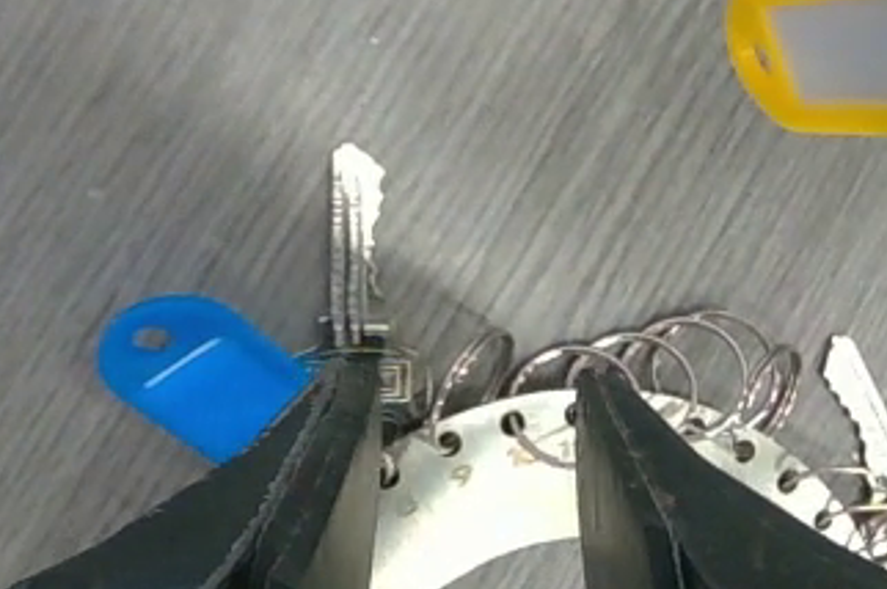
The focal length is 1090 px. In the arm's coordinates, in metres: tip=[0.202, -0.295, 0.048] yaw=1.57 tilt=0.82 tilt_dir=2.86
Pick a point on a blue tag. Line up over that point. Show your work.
Blue tag: at (180, 356)
Where the gripper would land: (418, 342)
Offset right in the image ≈ -0.039 m
Offset up in the image ≈ 0.003 m
Image right, in the arm's axes = (cos(yaw), sin(yaw)) = (cos(1.57), sin(1.57)) = (0.001, 1.000)
Image up, in the arm's axes = (-sin(yaw), cos(yaw)) = (-1.000, 0.001)
Move = offset right × image right + offset up × image up = -0.039 × (0.001, 1.000) + 0.003 × (-1.000, 0.001) = (-0.003, -0.039) m
Goal = tip + move = (0.202, -0.295) + (-0.003, -0.039) = (0.199, -0.334) m
Distance to move = √((-0.003)² + (-0.039)²) = 0.039 m
Already lined up (within 0.02 m)? 0.039 ≥ 0.02, so no
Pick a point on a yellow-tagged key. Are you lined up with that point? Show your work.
Yellow-tagged key: at (860, 48)
Where the gripper would land: (418, 342)
Offset right in the image ≈ 0.039 m
Offset up in the image ≈ 0.045 m
Image right, in the arm's axes = (cos(yaw), sin(yaw)) = (cos(1.57), sin(1.57)) = (0.001, 1.000)
Image up, in the arm's axes = (-sin(yaw), cos(yaw)) = (-1.000, 0.001)
Move = offset right × image right + offset up × image up = 0.039 × (0.001, 1.000) + 0.045 × (-1.000, 0.001) = (-0.045, 0.039) m
Goal = tip + move = (0.202, -0.295) + (-0.045, 0.039) = (0.157, -0.256) m
Distance to move = √((-0.045)² + 0.039²) = 0.060 m
Lined up (within 0.02 m)? 0.060 ≥ 0.02, so no
